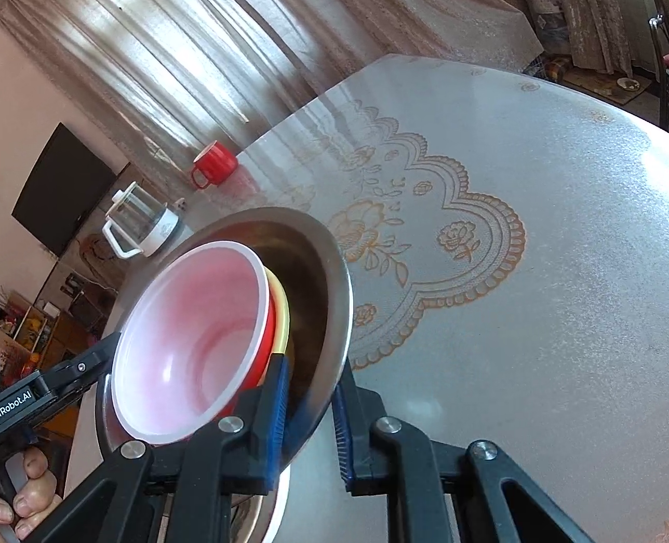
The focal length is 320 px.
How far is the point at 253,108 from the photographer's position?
163.4cm

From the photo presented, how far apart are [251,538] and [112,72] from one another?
2.124 meters

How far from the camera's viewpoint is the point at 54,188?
1573 mm

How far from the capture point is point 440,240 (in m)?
0.248

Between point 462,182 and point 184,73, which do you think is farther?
point 184,73

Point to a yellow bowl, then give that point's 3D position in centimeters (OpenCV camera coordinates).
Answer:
[282,315], at (-2.1, 1.8, 12.8)

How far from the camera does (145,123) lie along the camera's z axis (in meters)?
1.526

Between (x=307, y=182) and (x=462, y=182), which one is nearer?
(x=462, y=182)

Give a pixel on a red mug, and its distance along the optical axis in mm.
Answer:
[214,163], 694 mm

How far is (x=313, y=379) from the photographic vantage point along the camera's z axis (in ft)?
0.358

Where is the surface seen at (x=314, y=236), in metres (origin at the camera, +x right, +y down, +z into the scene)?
(-0.009, -0.017, 0.152)

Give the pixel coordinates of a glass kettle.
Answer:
[141,222]

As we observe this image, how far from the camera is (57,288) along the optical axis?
207.0 cm

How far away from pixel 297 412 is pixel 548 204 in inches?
9.05

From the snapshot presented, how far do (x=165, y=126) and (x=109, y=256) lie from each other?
1123 mm

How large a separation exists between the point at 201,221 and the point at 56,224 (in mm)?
2159

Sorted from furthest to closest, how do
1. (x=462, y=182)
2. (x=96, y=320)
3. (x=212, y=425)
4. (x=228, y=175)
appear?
(x=96, y=320) > (x=228, y=175) > (x=462, y=182) > (x=212, y=425)

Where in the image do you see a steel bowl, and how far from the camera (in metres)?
[315,269], 0.145 metres

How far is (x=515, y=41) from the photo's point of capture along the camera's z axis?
1.232m

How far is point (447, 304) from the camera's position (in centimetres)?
20.9

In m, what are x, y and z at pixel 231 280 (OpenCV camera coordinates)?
(-0.057, 0.005, 0.170)

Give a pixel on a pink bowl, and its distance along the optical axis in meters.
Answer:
(196, 321), 0.185 meters
